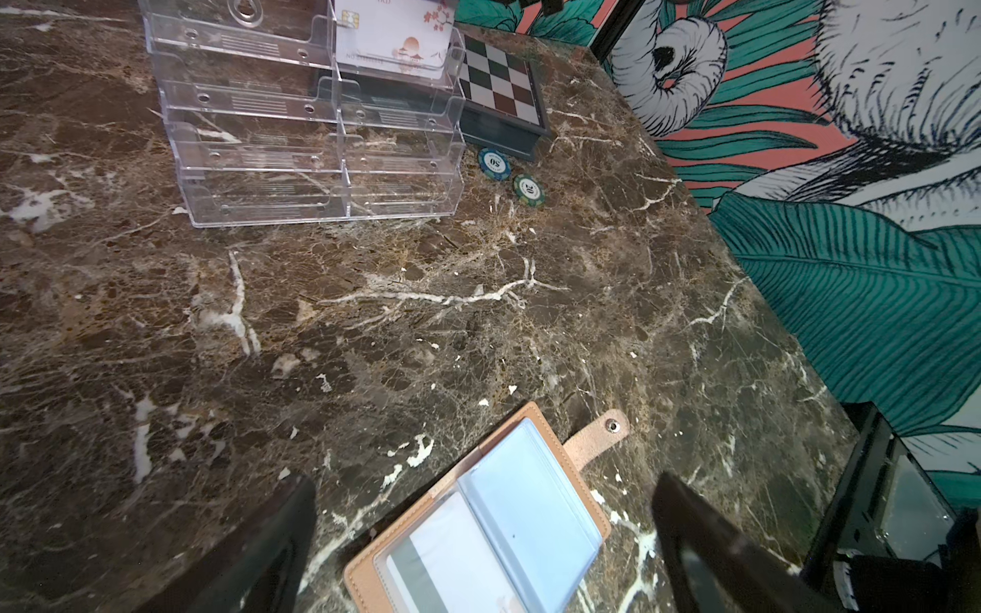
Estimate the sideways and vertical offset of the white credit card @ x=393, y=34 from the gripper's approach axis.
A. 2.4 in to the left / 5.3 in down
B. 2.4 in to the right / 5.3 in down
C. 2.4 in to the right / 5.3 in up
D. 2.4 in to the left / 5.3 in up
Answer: D.
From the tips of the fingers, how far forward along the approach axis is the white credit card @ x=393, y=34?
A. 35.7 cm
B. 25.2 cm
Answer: B.
